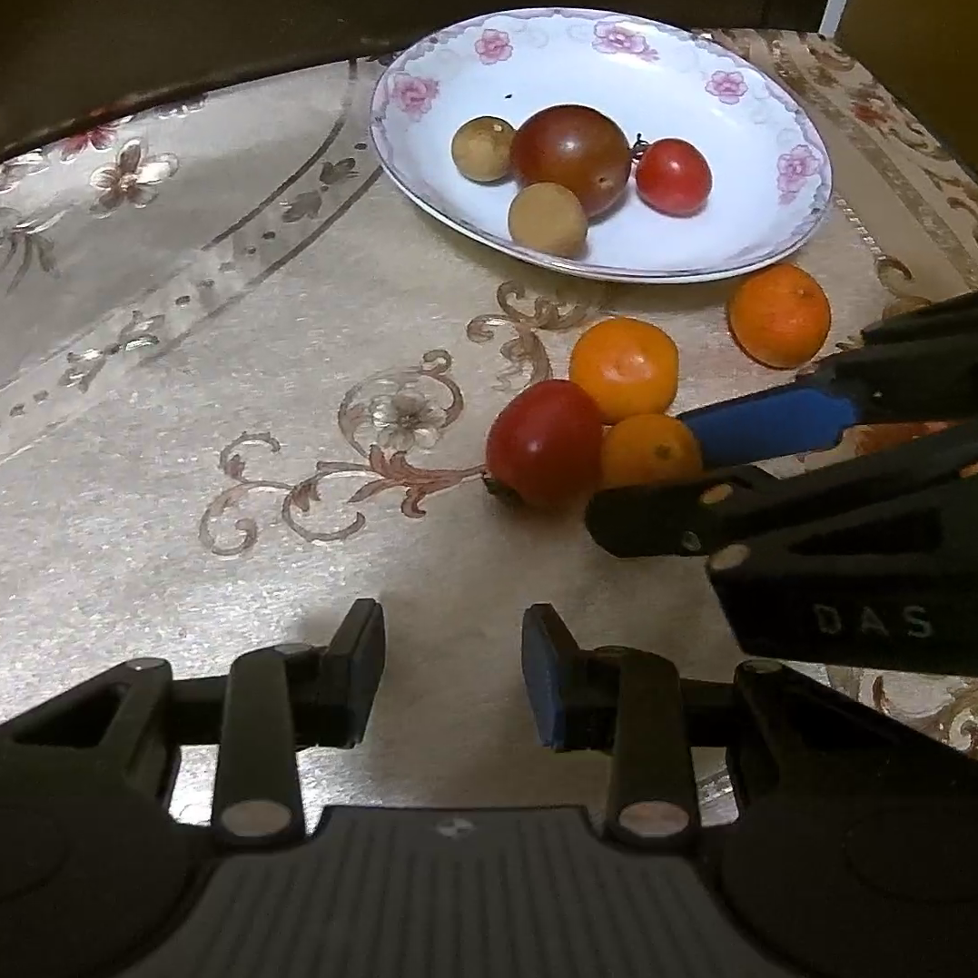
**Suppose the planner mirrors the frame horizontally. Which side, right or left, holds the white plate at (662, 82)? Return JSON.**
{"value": "left"}

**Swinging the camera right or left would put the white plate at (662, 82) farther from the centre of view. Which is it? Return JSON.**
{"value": "left"}

